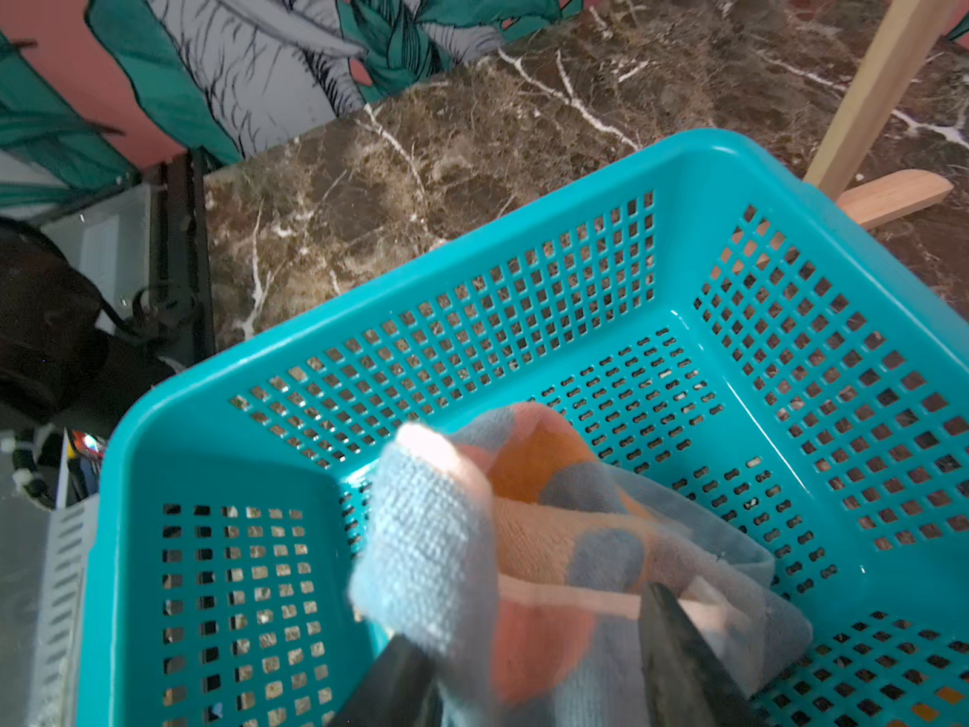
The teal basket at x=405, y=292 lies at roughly 20.5 cm from the camera.
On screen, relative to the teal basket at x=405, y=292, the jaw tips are lower.
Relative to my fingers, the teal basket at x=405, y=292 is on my left.
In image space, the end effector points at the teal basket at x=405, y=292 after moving up.
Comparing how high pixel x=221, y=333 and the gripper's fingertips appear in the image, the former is higher.
